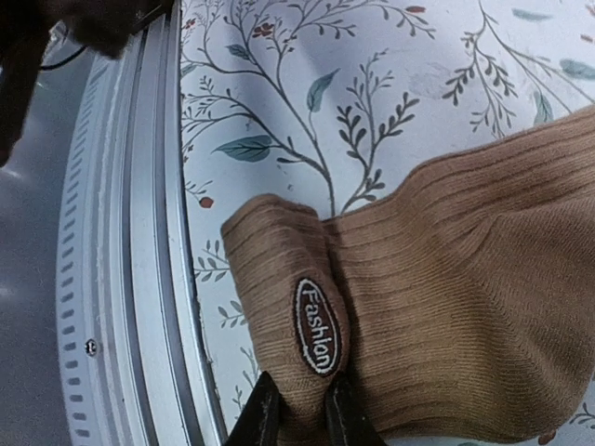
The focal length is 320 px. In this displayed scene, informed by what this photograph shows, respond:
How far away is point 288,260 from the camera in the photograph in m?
0.09

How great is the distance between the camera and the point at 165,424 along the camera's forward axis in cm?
11.9

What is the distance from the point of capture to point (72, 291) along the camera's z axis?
0.17 metres

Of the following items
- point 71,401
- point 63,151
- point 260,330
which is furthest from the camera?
point 63,151

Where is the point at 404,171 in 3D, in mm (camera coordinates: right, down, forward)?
(41, -19, 118)

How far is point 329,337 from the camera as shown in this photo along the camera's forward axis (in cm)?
8.3

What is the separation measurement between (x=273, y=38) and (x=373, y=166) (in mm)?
113

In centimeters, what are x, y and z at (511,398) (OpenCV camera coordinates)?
(6.1, 5.1, 6.7)

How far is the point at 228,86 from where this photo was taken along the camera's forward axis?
0.17 metres

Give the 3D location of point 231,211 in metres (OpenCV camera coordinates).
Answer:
(-0.030, -0.004, 0.141)

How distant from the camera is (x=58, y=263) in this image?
18.3 cm

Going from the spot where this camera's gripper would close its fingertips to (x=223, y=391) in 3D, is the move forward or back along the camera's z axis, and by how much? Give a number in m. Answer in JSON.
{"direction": "forward", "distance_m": 0.022}

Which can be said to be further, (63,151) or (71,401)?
(63,151)

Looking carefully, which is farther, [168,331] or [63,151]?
[63,151]

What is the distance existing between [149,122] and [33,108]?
1.190 ft

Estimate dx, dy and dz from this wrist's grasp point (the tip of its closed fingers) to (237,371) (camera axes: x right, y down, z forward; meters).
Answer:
(-0.026, 0.008, 0.023)

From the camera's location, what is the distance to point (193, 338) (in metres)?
0.13

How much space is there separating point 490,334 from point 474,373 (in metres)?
0.01

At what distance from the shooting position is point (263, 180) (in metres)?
0.14

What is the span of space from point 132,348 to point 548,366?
17.4 centimetres

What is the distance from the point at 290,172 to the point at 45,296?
0.21 m

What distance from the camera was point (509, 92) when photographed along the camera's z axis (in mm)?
110

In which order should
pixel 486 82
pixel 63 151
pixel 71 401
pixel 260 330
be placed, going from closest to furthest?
1. pixel 260 330
2. pixel 486 82
3. pixel 71 401
4. pixel 63 151

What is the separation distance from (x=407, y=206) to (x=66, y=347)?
0.21 meters

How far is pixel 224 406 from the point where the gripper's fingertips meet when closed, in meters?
0.04

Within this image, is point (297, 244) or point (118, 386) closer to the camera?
point (297, 244)

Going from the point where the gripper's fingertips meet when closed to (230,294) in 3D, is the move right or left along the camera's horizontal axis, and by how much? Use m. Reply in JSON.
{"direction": "left", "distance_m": 0.030}
